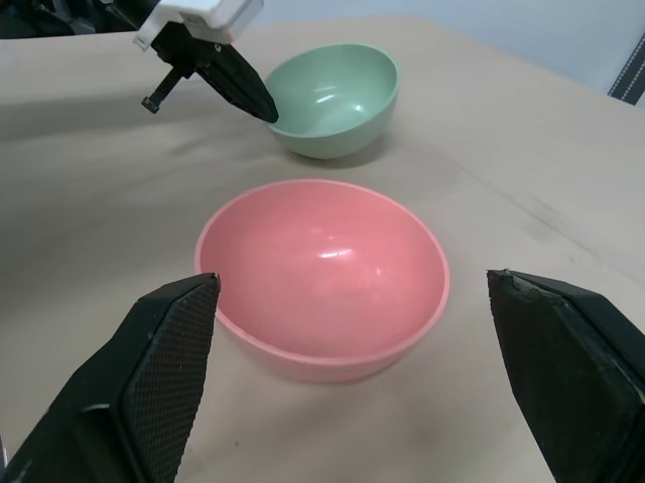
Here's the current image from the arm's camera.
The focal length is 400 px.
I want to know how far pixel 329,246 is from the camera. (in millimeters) approx. 269 millimeters
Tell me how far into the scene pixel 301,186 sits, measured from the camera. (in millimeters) approx. 258 millimeters
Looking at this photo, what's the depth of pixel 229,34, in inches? approx. 10 inches
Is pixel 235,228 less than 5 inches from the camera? no
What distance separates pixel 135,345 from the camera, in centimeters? approx. 6 centimeters
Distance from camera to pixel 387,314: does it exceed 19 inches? no
